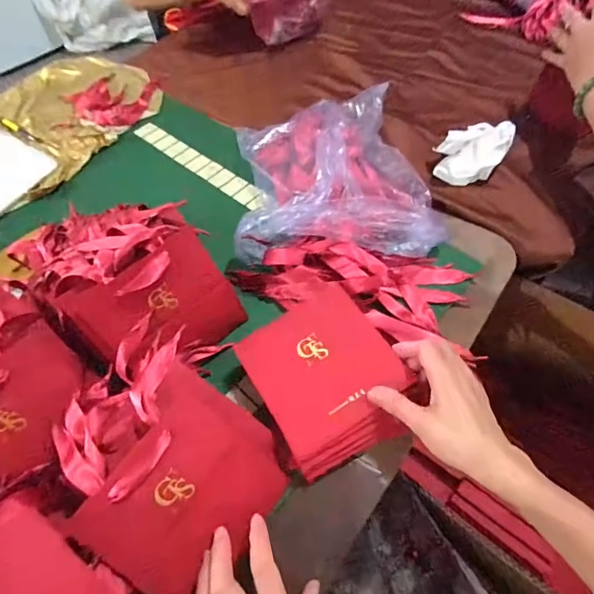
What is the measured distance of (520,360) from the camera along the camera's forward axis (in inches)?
29.03

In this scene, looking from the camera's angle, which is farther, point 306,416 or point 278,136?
point 278,136

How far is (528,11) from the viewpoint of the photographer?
2.809 ft

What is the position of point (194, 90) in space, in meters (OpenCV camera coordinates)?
(-0.222, -0.445, 0.873)

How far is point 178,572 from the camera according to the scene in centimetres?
34.2

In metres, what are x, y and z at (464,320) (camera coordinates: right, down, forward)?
(0.230, 0.033, 0.557)

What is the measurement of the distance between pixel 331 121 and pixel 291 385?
1.387 feet

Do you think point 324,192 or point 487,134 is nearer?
point 324,192

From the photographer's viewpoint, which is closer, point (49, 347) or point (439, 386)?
point (439, 386)

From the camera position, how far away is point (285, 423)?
39.7 cm

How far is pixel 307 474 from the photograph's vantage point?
39.5 centimetres

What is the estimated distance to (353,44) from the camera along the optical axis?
2.838ft

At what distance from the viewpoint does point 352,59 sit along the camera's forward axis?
2.814 ft

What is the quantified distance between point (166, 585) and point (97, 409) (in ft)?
0.519

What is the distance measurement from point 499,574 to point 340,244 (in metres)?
0.409

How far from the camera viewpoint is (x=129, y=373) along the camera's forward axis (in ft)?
1.374

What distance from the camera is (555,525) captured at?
313mm

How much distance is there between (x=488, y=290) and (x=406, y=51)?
574 mm

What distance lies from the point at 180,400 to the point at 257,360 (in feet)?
0.285

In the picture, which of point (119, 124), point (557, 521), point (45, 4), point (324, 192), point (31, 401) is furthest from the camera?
point (45, 4)

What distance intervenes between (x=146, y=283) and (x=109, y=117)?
19.69 inches

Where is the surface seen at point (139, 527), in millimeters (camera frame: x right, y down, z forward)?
(-132, 194, 340)

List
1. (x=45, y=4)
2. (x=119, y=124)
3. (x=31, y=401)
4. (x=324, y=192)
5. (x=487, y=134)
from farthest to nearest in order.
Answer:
(x=45, y=4) → (x=119, y=124) → (x=487, y=134) → (x=324, y=192) → (x=31, y=401)
